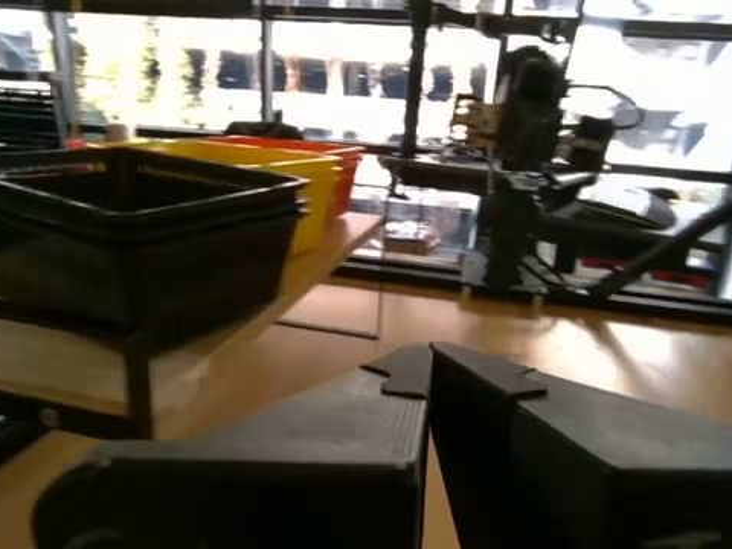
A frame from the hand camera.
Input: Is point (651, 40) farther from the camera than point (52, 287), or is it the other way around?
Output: point (651, 40)
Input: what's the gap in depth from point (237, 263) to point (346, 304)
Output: about 0.45 metres
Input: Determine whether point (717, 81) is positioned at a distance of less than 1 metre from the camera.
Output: no
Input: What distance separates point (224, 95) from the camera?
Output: about 3.16 metres
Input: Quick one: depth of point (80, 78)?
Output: about 3.21 metres
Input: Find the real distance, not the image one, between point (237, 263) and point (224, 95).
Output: about 3.23 metres
